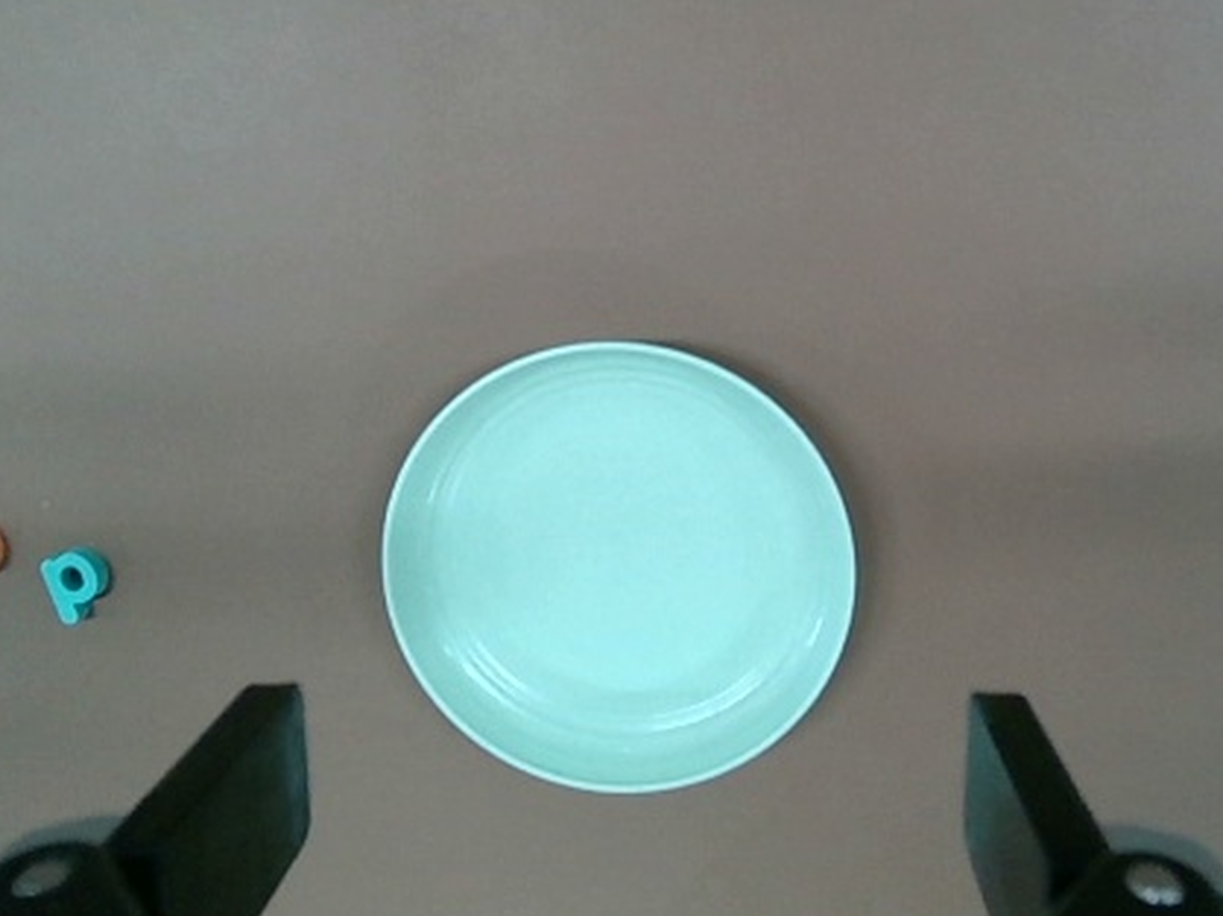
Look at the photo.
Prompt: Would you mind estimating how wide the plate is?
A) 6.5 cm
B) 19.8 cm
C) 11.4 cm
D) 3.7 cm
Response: B

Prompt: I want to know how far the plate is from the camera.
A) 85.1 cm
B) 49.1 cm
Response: B

